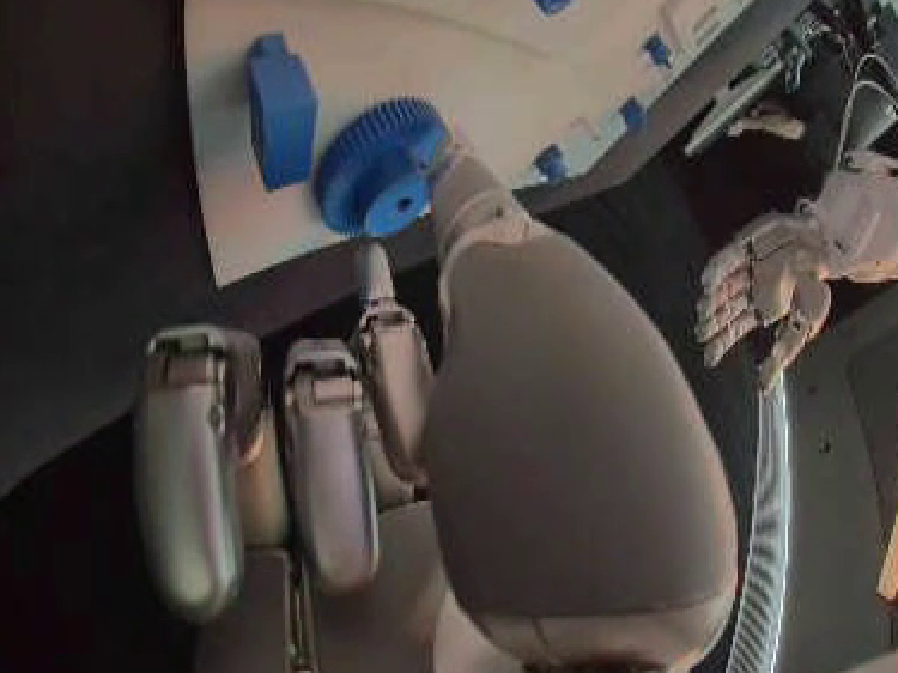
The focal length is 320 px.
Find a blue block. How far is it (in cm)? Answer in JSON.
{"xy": [283, 104], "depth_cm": 5.6}
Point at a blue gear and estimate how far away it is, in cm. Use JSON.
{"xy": [372, 178], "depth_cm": 11.3}
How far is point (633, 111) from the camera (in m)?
0.259
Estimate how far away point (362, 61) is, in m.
0.082
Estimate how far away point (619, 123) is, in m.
0.298
